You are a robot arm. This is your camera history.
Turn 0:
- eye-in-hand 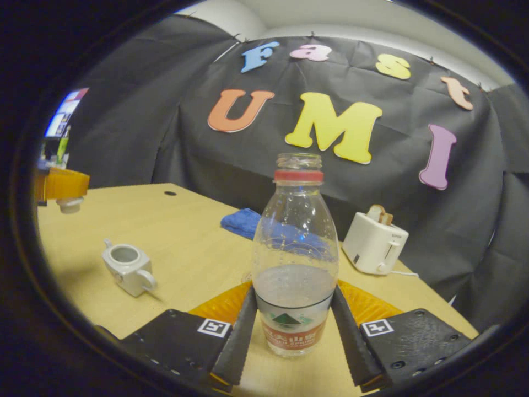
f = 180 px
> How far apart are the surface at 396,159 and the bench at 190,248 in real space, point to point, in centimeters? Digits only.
77.5
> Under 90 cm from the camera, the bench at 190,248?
Yes
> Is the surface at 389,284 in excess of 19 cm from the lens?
Yes
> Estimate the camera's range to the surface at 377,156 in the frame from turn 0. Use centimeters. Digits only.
57.7
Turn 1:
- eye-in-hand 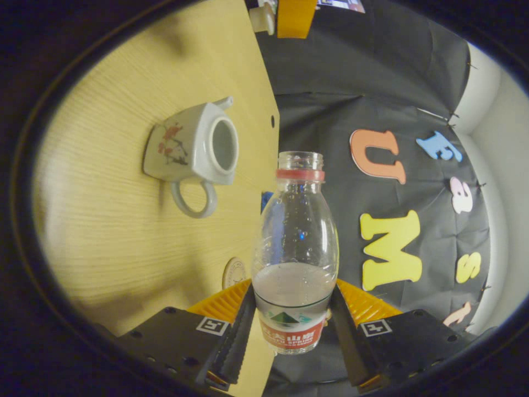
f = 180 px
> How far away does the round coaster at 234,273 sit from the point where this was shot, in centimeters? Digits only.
31.1
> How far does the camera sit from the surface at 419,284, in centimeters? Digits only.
48.9
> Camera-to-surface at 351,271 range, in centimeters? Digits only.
59.2
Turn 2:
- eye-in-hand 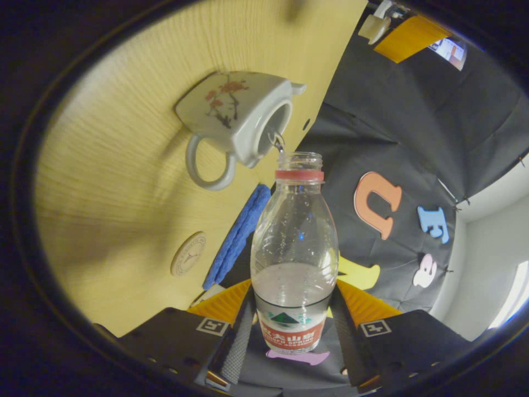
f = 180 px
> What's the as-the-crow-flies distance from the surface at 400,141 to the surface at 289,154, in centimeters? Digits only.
127.6
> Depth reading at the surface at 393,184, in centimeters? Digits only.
85.7
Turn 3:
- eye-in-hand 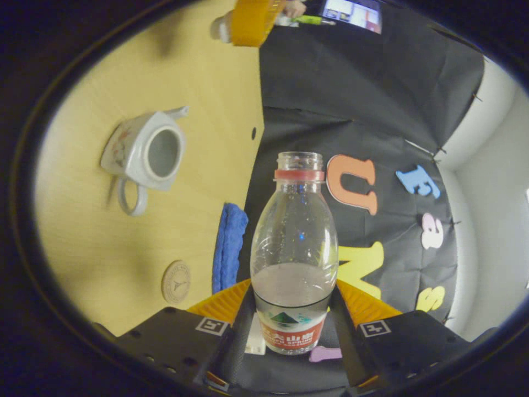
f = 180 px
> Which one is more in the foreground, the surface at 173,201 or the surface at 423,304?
surface at 173,201
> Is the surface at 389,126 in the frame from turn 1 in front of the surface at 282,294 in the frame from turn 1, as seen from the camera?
No
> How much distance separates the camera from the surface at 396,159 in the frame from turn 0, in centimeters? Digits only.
53.8
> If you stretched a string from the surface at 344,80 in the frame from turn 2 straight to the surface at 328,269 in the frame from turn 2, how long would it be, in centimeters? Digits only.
113.6
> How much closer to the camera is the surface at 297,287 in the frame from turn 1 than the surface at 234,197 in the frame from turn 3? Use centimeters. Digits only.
55.8
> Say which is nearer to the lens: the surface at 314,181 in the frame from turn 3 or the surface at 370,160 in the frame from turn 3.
surface at 314,181 in the frame from turn 3
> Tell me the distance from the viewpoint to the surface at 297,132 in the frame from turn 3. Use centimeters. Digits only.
100.0
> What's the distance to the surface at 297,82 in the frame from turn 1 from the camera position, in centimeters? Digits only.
87.4
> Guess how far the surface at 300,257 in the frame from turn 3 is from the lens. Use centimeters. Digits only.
10.5
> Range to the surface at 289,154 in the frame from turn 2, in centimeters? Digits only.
11.2
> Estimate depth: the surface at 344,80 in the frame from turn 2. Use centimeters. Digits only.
74.3
